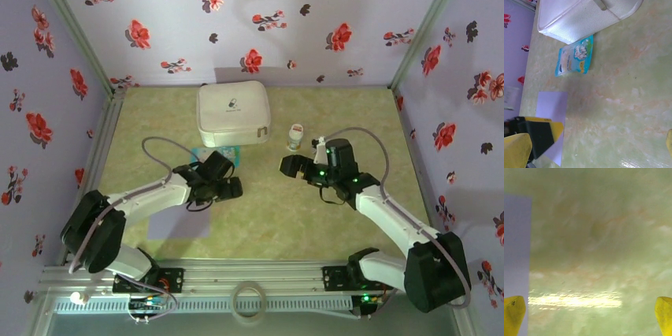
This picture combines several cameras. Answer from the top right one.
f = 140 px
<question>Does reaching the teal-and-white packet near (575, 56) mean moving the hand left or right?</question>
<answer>Left.</answer>
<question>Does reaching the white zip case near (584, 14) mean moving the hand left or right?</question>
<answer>Left.</answer>
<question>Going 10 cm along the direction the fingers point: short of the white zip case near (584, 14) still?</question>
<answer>Yep.</answer>
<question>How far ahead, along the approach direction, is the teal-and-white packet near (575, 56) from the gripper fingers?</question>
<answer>Roughly 26.8 cm.</answer>
